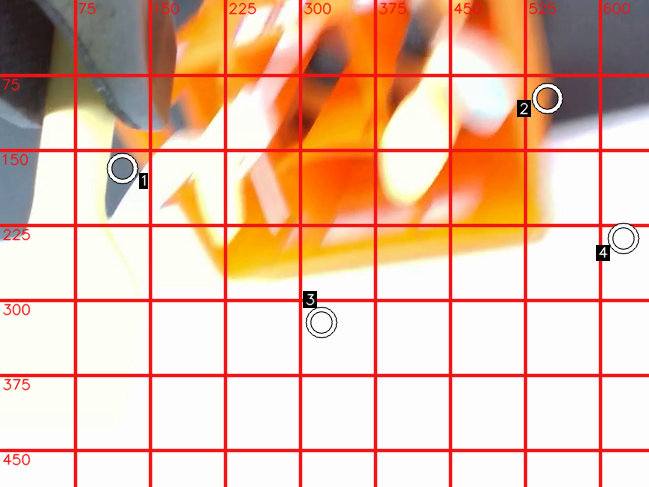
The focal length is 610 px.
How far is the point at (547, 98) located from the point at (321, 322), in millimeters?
227

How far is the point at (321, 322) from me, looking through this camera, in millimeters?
454

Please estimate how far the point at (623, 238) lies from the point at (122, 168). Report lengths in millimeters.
436

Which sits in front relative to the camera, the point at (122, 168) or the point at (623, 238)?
point at (623, 238)

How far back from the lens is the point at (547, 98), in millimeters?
434

